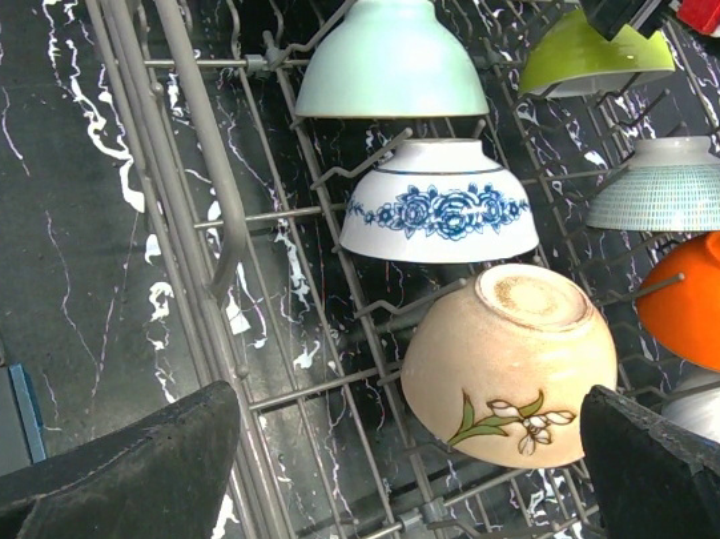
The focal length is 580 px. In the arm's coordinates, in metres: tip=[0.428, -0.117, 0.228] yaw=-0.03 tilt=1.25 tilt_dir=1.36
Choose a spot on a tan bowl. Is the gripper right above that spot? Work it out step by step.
Tan bowl: at (510, 359)
Going straight down, the gripper lands at: (240, 461)
Error right in the image: about 0.090 m
Error up in the image: about 0.038 m
Image right, in the arm's axes = (cos(yaw), sin(yaw)) = (cos(-0.03), sin(-0.03)) = (1.000, -0.030)
Image up, in the arm's axes = (-sin(yaw), cos(yaw)) = (0.030, 1.000)
Move = error right * image right + error up * image up = 0.090 * (1.000, -0.030) + 0.038 * (0.030, 1.000) = (0.091, 0.035) m
Target = tip + move = (0.428, -0.117) + (0.091, 0.035) = (0.519, -0.082) m
Length of the move = sqrt(0.091^2 + 0.035^2) = 0.097 m
Lined up (within 0.02 m)? 0.097 >= 0.02, so no
